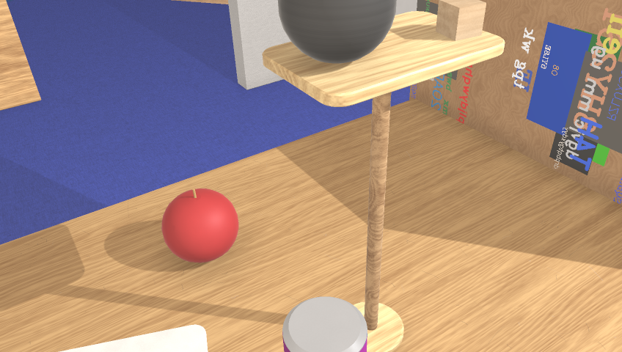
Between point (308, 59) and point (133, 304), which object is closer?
point (308, 59)

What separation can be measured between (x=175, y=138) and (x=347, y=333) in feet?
6.301

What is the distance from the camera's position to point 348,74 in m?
0.293

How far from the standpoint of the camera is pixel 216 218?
52.8 centimetres

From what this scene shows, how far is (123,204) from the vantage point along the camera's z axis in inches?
25.85

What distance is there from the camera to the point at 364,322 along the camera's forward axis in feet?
1.073

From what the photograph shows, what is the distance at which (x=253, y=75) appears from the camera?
2.472 meters

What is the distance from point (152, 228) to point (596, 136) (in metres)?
0.540

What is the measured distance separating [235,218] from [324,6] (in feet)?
1.074

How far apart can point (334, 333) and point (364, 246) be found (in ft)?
0.870

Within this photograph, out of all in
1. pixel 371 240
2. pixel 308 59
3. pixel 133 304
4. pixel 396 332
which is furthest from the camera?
pixel 133 304

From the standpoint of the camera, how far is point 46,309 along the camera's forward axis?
1.696 feet

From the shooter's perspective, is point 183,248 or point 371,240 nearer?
point 371,240

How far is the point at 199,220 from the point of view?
0.521 meters

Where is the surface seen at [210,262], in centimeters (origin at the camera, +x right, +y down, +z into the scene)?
(-10.9, 9.3, 56.6)

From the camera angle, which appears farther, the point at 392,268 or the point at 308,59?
the point at 392,268

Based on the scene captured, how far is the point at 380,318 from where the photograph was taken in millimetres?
484

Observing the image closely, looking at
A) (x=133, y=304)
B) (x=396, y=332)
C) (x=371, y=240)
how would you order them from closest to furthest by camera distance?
(x=371, y=240), (x=396, y=332), (x=133, y=304)

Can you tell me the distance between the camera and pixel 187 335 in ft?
1.591

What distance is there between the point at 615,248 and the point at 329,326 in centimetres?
39.8

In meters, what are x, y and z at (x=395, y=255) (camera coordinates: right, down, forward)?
(0.092, 0.086, 0.565)

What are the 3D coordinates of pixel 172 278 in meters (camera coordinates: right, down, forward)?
(-0.146, 0.107, 0.547)

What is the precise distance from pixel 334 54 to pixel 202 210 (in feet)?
0.954
